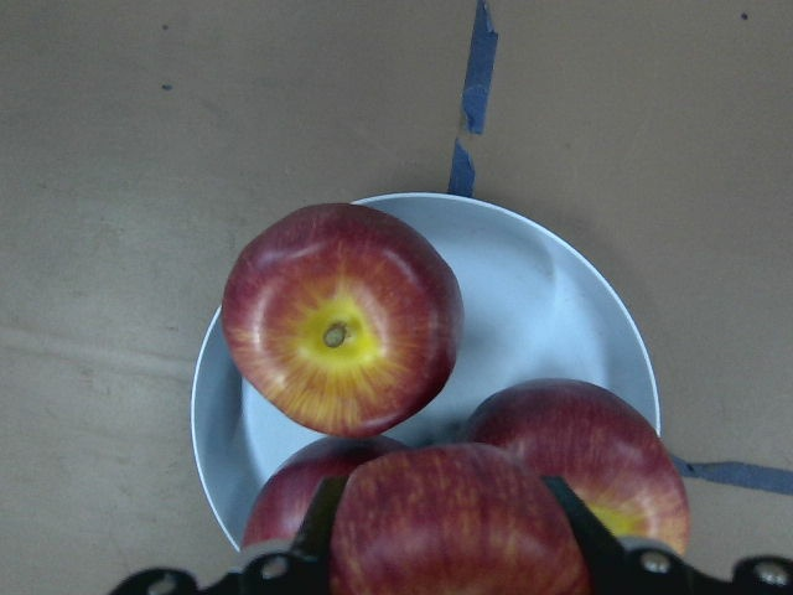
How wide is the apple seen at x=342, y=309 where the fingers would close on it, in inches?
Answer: 2.8
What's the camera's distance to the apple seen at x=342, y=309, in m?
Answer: 0.172
